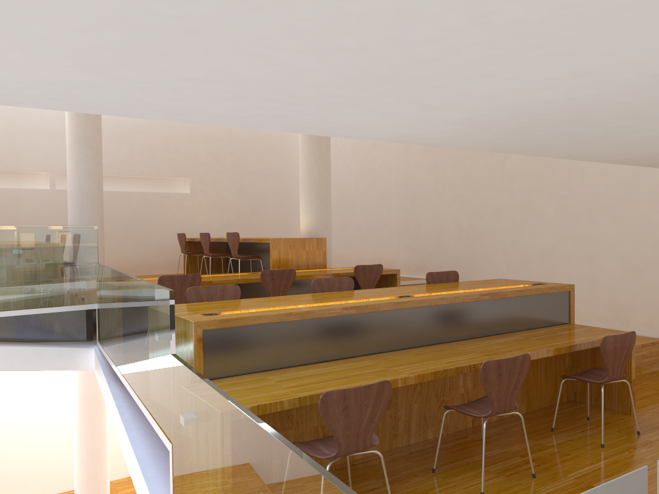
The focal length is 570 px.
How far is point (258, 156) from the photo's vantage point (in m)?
10.6

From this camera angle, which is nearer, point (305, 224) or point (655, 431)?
point (655, 431)

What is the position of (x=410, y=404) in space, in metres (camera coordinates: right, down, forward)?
(0.52, 1.00, 3.64)

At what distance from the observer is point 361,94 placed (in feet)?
2.54

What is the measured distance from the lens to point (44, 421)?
8697 mm

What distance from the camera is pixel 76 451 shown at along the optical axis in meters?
7.30

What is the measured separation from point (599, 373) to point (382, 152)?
222 inches

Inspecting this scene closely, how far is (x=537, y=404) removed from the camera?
14.2 ft

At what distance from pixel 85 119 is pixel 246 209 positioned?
3.74m

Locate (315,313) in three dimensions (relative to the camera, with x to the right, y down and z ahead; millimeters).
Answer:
(-80, 384, 3291)

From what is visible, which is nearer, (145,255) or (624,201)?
(624,201)

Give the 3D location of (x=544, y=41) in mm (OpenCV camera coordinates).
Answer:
(214, -204, 567)

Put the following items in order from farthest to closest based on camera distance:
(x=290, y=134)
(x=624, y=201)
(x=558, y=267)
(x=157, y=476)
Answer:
(x=290, y=134) > (x=558, y=267) > (x=624, y=201) > (x=157, y=476)

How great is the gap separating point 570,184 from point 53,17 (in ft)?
21.0

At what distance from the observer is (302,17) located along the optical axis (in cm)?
50

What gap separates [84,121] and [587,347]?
6.28 m

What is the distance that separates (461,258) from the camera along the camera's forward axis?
757 cm

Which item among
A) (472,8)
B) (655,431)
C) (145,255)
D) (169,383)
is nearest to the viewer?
(472,8)

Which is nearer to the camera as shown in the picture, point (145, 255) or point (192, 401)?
point (192, 401)

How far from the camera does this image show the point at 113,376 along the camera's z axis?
484cm

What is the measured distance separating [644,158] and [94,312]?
22.5 ft

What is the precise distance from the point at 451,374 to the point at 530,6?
2.88m

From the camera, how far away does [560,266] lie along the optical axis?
632 centimetres
